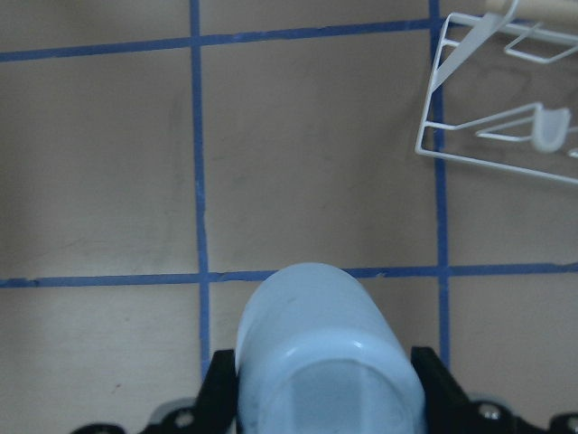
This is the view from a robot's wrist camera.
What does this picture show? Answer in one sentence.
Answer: It shows a gripper with a pale, rounded object between its jaws over a blue-lined surface, with a white wire rack partly in view.
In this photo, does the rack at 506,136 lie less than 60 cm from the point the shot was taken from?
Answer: Yes.
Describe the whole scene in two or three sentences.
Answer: A smooth, rounded pale blue-white object sits between the dark jaws of a gripper at the bottom of the view. Beneath it is a beige-grey surface divided into squares by blue lines. Part of a white wire rack is visible in the upper right corner.
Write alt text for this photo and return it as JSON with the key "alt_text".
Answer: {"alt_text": "A pale rounded object between dark gripper jaws, above a surface with blue grid lines, with part of a white wire rack in the upper right corner."}
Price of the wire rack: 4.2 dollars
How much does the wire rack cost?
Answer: The wire rack costs 4.2 dollars.
